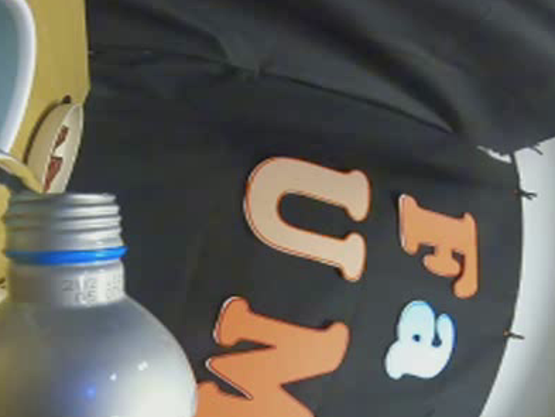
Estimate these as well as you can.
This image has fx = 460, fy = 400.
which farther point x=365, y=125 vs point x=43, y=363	point x=365, y=125
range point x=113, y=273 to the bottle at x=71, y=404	3.7cm
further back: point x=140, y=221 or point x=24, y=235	point x=140, y=221
